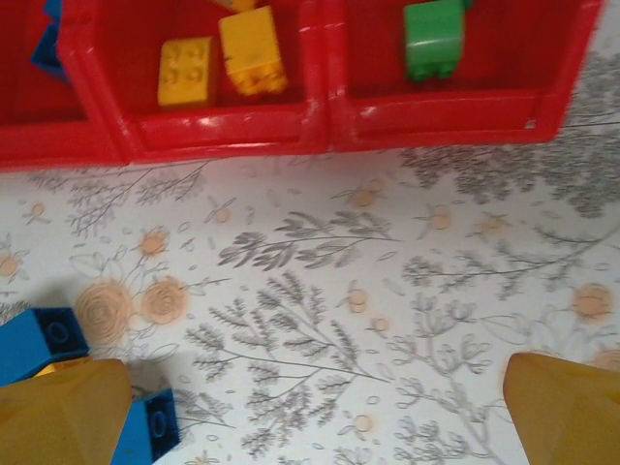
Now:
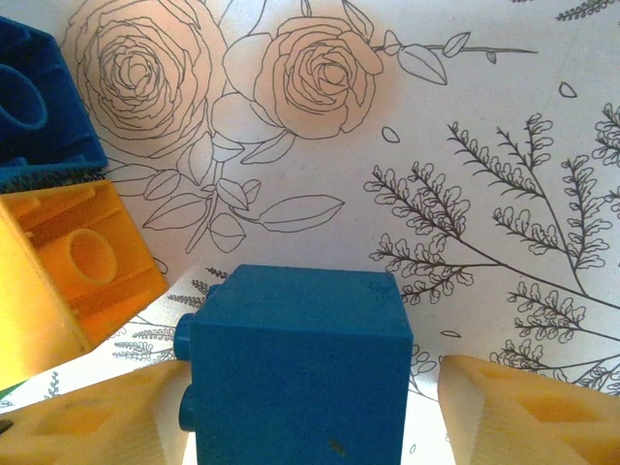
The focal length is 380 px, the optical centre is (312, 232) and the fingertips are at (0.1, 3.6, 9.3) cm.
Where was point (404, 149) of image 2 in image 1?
[196, 320]
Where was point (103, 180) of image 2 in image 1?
[87, 356]
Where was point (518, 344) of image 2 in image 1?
[258, 389]
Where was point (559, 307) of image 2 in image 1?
[269, 368]
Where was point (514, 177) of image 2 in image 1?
[236, 321]
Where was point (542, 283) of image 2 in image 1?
[258, 360]
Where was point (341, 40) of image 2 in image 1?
[168, 288]
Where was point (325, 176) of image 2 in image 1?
[170, 336]
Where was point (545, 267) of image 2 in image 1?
[257, 353]
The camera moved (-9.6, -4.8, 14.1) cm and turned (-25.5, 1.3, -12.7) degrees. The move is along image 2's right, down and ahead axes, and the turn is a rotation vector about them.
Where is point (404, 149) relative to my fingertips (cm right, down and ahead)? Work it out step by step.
Same point in image 1: (196, 320)
Lens distortion: small
With the camera's turn undone = (196, 320) rotated by (25.5, -1.3, 12.7) degrees = (187, 120)
Shift in x = 187 - 404 = -217 px
Pixels from centre = 187 - 312 = -125 px
Depth = (focal length * move right - pixels from centre * move ahead) / shift = (380 * (-9.6) - (-125) * 14.1) / (-217) = (-3648 - (-1762.5)) / (-217) = -1885.5 / (-217) = 8.7 cm
Right of the camera = (x - centre x) * depth / focal length = (404 - 312) * 8.7 / 380 = 2.1 cm
Down from the camera = (y - centre y) * depth / focal length = (149 - 232) * 8.7 / 380 = -1.9 cm
From the fingertips = (right, down, depth) - fingertips = (2.1, -1.9, 8.7) - (0.1, 3.6, 9.3) = (2.0, -5.5, -0.6) cm
Between the fingers? no
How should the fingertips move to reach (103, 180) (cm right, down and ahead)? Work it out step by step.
Same point in image 1: (87, 356)
Lens distortion: small
With the camera's turn undone = (87, 356) rotated by (25.5, -1.3, 12.7) degrees = (76, 131)
Shift in y = 131 - 180 = -49 px
Pixels from centre = 131 - 232 = -101 px
Depth = (focal length * move down - pixels from centre * move ahead) / shift = (380 * (-4.8) - (-101) * 14.1) / (-49) = (-1824 - (-1424.1)) / (-49) = -399.9 / (-49) = 8.2 cm
Right of the camera = (x - centre x) * depth / focal length = (103 - 312) * 8.2 / 380 = -4.5 cm
Down from the camera = (y - centre y) * depth / focal length = (180 - 232) * 8.2 / 380 = -1.1 cm
From the fingertips = (right, down, depth) - fingertips = (-4.5, -1.1, 8.2) - (0.1, 3.6, 9.3) = (-4.6, -4.7, -1.1) cm
Between the fingers? no
